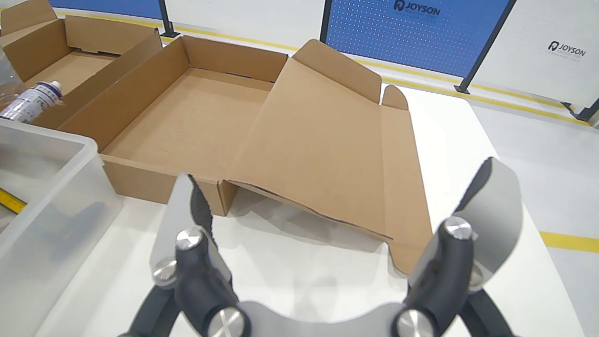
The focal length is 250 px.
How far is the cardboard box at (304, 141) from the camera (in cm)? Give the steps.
Actual size: about 48.3 cm
Opposite edges: (109, 87), (420, 173)
Apparent size = sqrt((420 - 109)^2 + (173 - 87)^2) = 323 px
Depth = focal length * actual size / apparent size = 250 * 48.3 / 323 = 37.4 cm
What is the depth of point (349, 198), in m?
0.322
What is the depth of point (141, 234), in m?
0.271
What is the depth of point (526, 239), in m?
0.346
